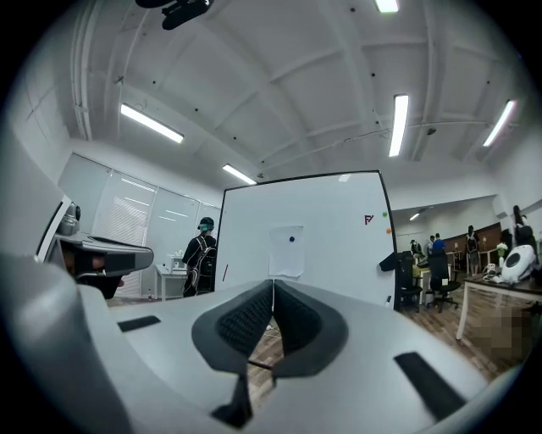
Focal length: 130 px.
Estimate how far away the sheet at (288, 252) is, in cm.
82.1
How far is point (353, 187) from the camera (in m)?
0.745
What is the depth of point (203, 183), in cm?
363.5
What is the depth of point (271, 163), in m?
3.991
